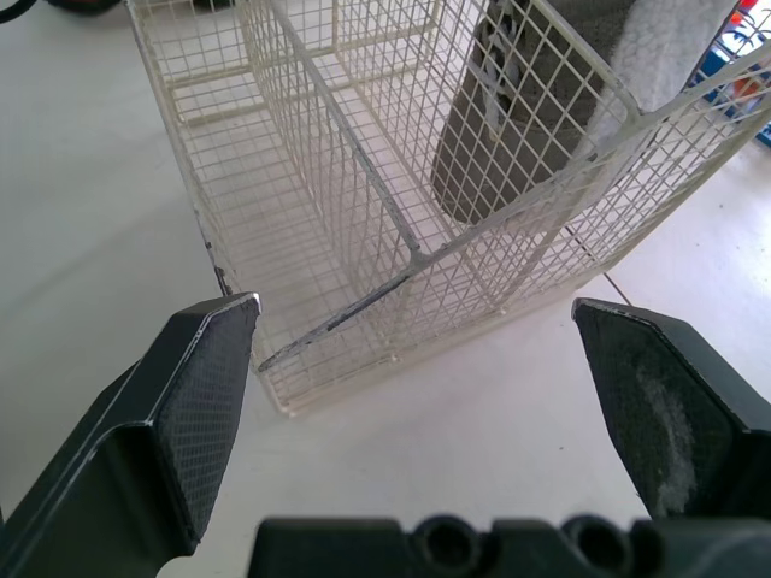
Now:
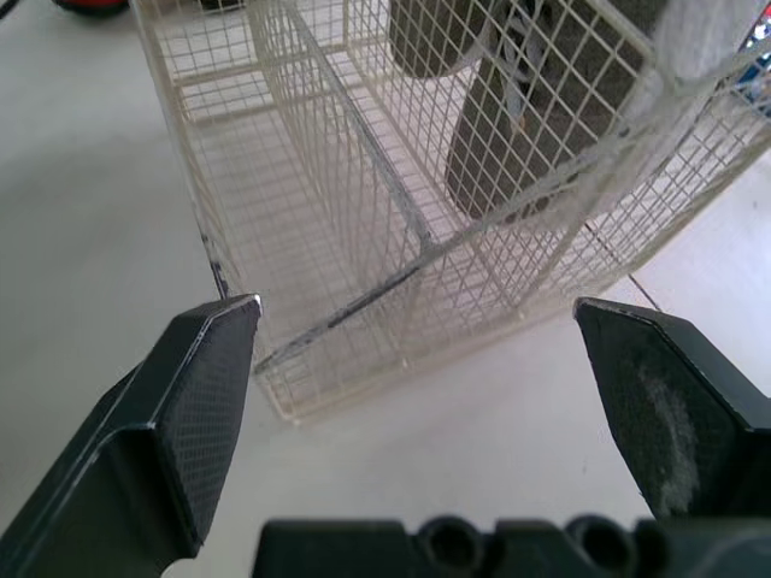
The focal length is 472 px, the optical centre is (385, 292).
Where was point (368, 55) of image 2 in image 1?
[356, 59]
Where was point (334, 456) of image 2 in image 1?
[329, 446]
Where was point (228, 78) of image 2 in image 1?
[220, 80]
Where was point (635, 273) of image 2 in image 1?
[609, 272]
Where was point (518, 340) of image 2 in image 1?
[500, 335]
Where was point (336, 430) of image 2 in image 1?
[331, 421]
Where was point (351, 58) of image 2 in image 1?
[339, 61]
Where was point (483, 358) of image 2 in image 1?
[468, 352]
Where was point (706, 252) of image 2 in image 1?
[675, 251]
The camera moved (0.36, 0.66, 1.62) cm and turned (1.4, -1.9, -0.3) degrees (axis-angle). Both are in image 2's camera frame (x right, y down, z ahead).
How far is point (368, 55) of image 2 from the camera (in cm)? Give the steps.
Same point in image 1: (356, 59)
Lens distortion: small
With the camera's turn undone = (356, 59) rotated by (-1.4, 1.9, 0.3) degrees = (373, 73)
Parallax in y = 73 - 55 = 18 px
Pixels from centre = 73 - 292 = -219 px
Depth = (focal length * move down - pixels from centre * move ahead) / parallax = (472 * 0.66 - (-219) * 1.62) / 18 = (311.52 - (-354.78)) / 18 = 666.3 / 18 = 37.0 cm
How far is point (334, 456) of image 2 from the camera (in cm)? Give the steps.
Same point in image 1: (329, 446)
Lens distortion: small
With the camera's turn undone = (329, 446) rotated by (-1.4, 1.9, 0.3) degrees = (344, 458)
Parallax in x = 344 - 334 = 10 px
Pixels from centre = 344 - 385 = -41 px
Depth = (focal length * move right - pixels from centre * move ahead) / parallax = (472 * 0.36 - (-41) * 1.62) / 10 = (169.92 - (-66.42)) / 10 = 236.34 / 10 = 23.6 cm
